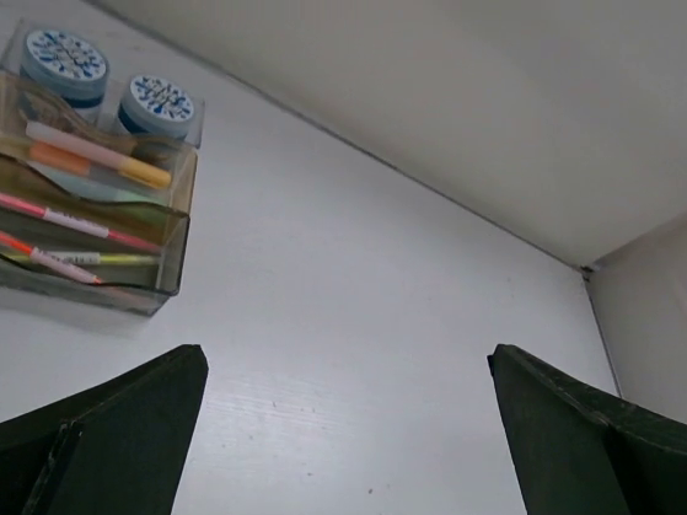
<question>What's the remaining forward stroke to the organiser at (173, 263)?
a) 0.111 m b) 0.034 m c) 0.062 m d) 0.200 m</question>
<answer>d)</answer>
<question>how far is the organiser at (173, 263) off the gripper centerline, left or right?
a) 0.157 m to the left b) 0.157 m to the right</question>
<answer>a)</answer>
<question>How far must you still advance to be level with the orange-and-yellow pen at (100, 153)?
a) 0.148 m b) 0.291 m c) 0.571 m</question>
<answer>b)</answer>
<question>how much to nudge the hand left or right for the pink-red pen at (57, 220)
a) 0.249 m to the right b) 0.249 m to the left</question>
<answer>b)</answer>
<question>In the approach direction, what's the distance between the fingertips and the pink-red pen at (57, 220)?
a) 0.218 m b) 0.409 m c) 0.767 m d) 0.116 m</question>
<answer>a)</answer>
